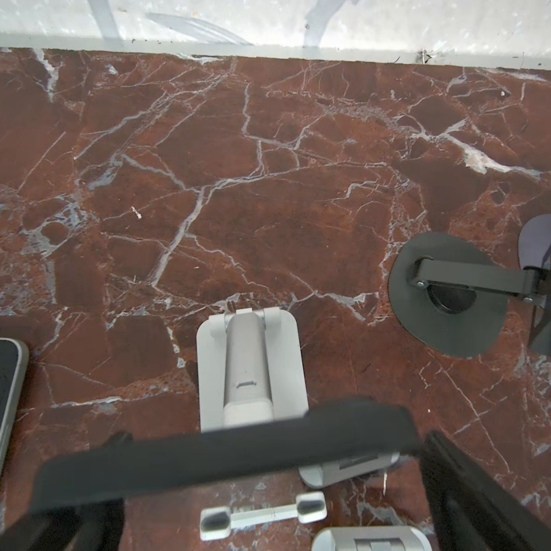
What is the forward (approach-axis) distance from the jaw tips to the white stand at (x=250, y=372), in cm?
Roughly 4.7 centimeters.

how far left-right is the white stand at (x=250, y=372) relative to the hand
(in cm)
It comes to 1.3 centimeters to the left.

